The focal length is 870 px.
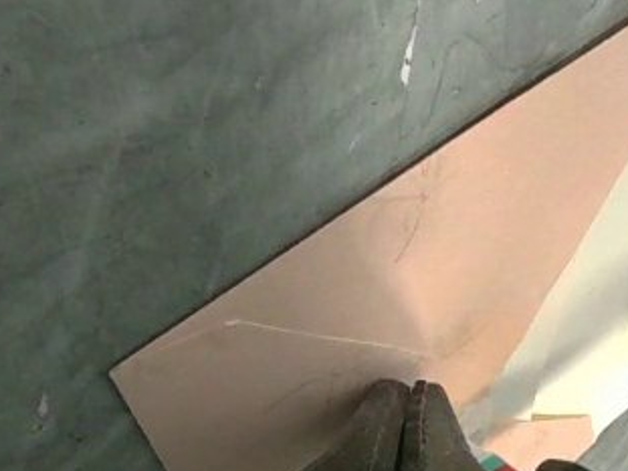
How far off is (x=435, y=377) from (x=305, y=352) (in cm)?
4.0

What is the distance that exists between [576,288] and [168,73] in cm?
11.8

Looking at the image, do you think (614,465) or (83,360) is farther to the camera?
(614,465)

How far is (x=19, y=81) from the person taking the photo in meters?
0.077

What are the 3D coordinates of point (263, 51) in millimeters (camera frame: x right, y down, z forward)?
(-5, -19, 92)

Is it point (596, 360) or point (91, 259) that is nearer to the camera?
point (91, 259)

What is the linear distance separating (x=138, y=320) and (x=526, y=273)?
0.266 ft

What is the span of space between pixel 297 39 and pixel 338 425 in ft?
0.232

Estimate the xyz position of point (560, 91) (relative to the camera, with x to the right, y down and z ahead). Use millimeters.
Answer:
(38, -22, 132)

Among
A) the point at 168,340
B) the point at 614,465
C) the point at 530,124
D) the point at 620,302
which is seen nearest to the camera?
the point at 168,340

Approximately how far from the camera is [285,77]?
9.6 centimetres

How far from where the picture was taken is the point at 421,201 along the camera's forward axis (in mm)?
124

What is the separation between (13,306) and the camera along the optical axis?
89 mm

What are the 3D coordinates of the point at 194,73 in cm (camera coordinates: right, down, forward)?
(-1.1, -1.5, 8.8)

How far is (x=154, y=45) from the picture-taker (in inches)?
3.29

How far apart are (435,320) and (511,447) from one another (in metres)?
0.077

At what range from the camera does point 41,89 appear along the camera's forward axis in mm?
79

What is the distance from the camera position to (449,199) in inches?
5.02

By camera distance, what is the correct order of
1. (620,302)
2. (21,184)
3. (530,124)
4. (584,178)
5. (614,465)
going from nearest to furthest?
(21,184) < (530,124) < (584,178) < (620,302) < (614,465)

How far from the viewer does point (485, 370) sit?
0.559 feet

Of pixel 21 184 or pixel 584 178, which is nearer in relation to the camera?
pixel 21 184

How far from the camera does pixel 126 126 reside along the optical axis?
8.6 centimetres
